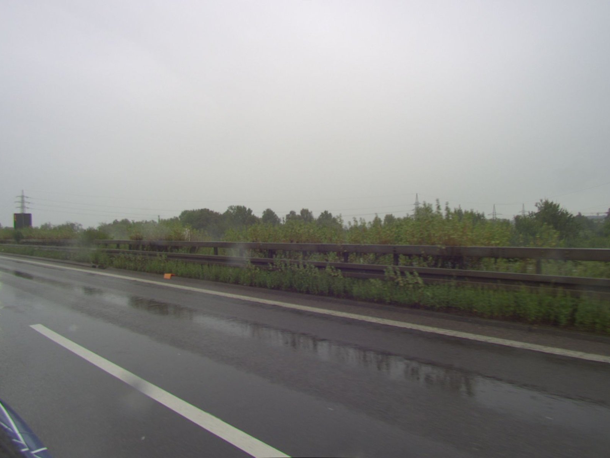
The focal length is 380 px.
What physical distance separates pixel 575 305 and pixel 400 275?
292 cm

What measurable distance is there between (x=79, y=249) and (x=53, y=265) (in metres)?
1.42

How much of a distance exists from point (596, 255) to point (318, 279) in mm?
5204

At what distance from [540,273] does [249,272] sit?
6.93 meters

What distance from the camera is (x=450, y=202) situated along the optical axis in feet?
23.8

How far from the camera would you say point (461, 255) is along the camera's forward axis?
6794mm

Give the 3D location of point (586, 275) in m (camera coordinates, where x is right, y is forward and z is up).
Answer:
(4.74, 6.34, -0.76)

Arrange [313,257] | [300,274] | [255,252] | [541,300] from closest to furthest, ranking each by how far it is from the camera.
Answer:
1. [541,300]
2. [300,274]
3. [313,257]
4. [255,252]

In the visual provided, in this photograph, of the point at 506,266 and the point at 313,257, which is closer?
the point at 506,266

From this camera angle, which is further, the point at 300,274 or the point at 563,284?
the point at 300,274

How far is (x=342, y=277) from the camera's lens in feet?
27.8

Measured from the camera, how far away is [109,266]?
1696 cm

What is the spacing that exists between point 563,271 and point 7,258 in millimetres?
33058

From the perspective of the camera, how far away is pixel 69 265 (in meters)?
19.4

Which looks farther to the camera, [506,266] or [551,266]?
[551,266]

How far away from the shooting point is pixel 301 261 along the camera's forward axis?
377 inches

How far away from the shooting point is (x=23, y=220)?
33138 millimetres

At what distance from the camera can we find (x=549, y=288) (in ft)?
18.9

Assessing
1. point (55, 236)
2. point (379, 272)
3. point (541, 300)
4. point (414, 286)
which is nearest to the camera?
point (541, 300)

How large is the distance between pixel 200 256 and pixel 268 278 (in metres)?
3.40

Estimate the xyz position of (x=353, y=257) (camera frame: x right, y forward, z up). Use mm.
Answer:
(1256, 9766, -705)

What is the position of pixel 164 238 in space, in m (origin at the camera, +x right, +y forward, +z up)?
(-5.48, 14.95, -0.35)

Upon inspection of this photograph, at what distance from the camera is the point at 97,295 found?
1982cm
